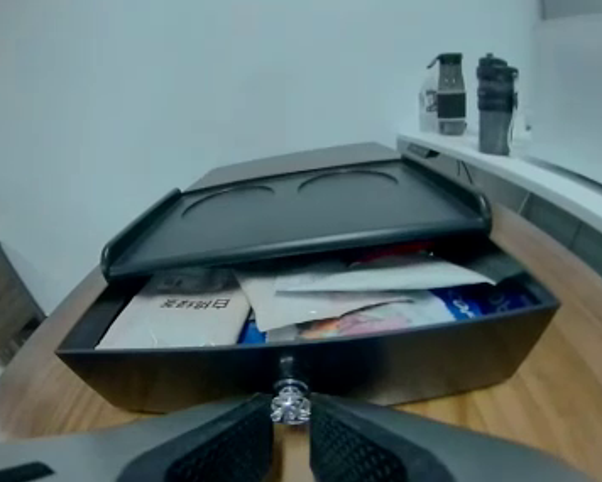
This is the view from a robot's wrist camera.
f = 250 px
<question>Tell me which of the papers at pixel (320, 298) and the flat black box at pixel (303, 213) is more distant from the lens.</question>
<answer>The flat black box.</answer>
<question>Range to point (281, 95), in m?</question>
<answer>0.810 meters.</answer>
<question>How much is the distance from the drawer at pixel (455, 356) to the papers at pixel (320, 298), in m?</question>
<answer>0.074 meters.</answer>
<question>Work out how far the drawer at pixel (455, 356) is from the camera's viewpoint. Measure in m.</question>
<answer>0.105 meters.</answer>
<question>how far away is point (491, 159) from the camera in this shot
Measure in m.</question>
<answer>0.439 meters.</answer>
